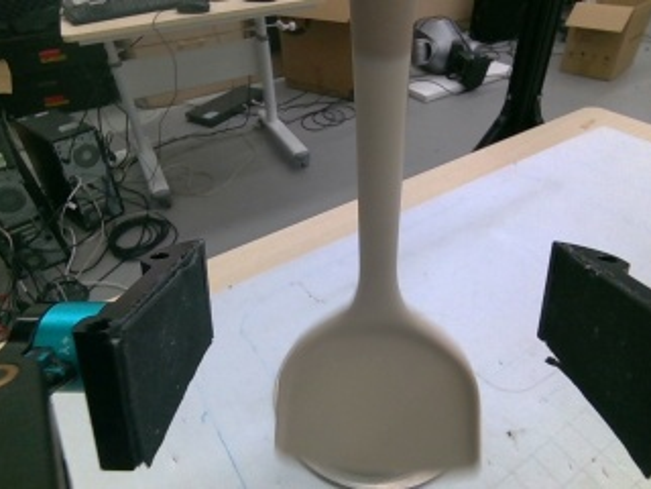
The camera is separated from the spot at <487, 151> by 2 ft.
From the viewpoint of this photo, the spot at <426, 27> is 8 ft away.
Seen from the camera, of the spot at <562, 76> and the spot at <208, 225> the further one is the spot at <562, 76>.
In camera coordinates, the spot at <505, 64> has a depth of 9 ft.
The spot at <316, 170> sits 6 ft from the camera.
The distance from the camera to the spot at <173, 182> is 6 ft.
